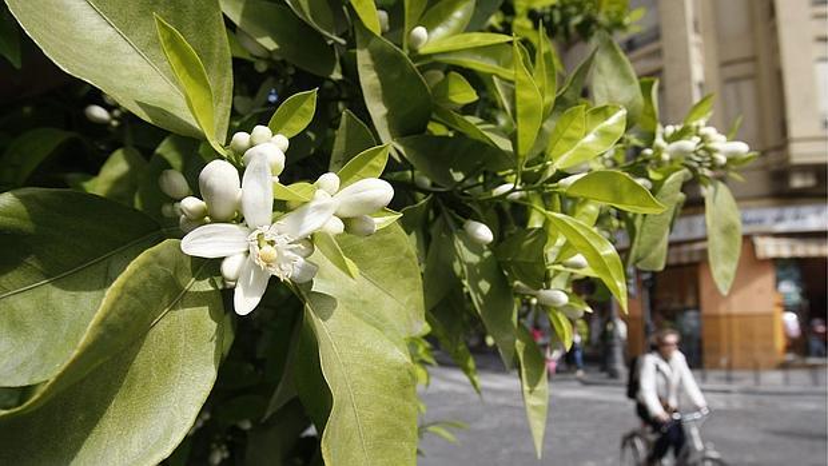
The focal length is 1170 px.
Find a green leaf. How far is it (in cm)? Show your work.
Location: (489, 294)
Edge pixels: (464, 233), (512, 363)
Apparent span = sqrt((512 - 464)**2 + (363 - 233)**2) = 139 px
Physical span ~ 8.0 cm
Depth = focal length * physical span / apparent span = 1170 * 8.0 / 139 = 67.3 cm
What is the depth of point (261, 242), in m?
0.601
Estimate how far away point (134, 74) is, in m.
0.615
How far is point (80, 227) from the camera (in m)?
0.612
